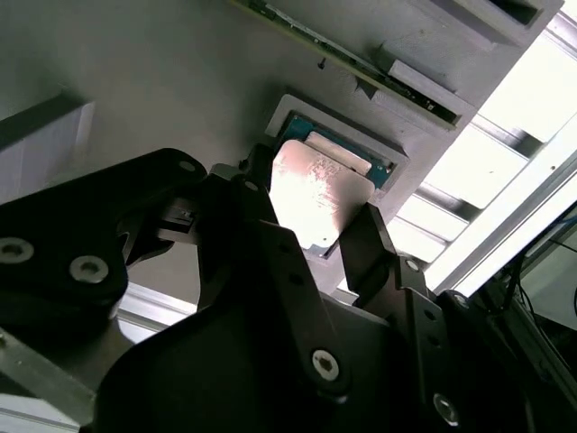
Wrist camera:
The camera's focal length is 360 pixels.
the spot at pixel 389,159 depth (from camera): 5.7 in
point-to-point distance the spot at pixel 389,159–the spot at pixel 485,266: 3.9 in
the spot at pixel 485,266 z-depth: 7.7 in
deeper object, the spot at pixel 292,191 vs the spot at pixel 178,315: The spot at pixel 178,315
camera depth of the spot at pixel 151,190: 3.6 in
